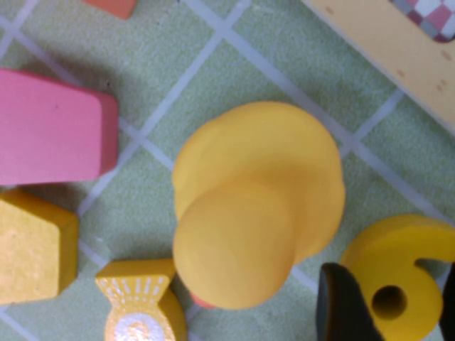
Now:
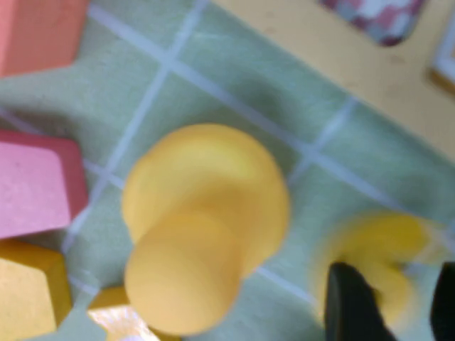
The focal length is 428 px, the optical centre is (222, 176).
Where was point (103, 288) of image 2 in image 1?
[114, 260]
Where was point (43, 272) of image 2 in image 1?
[57, 227]
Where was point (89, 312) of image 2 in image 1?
[98, 281]
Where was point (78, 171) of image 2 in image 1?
[113, 128]
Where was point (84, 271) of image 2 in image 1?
[97, 238]
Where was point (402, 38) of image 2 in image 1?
[454, 36]
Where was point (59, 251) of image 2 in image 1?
[74, 213]
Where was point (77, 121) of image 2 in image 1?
[120, 79]
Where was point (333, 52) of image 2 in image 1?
[388, 38]
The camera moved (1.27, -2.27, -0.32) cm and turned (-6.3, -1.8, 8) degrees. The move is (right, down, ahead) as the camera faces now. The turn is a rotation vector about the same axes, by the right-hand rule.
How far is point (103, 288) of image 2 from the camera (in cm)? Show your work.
In image 1: (114, 260)
Lens distortion: small
Without the rotation = (114, 260) rotated by (6.3, 1.8, -8) degrees = (139, 225)
Parallax in y = 225 - 288 = -63 px
Pixels from centre = 225 - 176 = 49 px
Depth = (focal length × move down - pixels from centre × move ahead) / parallax = (428 × (-2.27) - 49 × (-0.32)) / (-63) = (-971.56 - (-15.68)) / (-63) = -955.88 / (-63) = 15.2 cm
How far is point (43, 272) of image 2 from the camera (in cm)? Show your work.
In image 1: (57, 227)
Lens distortion: small
Without the rotation = (57, 227) rotated by (6.3, 1.8, -8) degrees = (79, 201)
Parallax in y = 201 - 272 = -71 px
Pixels from centre = 201 - 176 = 25 px
Depth = (focal length × move down - pixels from centre × move ahead) / parallax = (428 × (-2.27) - 25 × (-0.32)) / (-71) = (-971.56 - (-8)) / (-71) = -963.56 / (-71) = 13.6 cm
